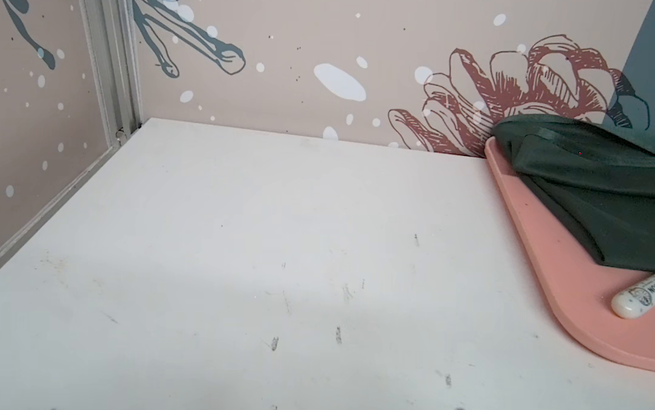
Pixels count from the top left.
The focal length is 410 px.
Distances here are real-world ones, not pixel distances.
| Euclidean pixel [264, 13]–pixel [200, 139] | 151 millimeters |
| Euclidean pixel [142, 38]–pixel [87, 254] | 294 millimeters |
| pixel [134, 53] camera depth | 463 millimeters |
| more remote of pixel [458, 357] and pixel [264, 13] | pixel [264, 13] |
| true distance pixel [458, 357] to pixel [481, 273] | 80 millimeters |
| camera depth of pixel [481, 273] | 319 millimeters |
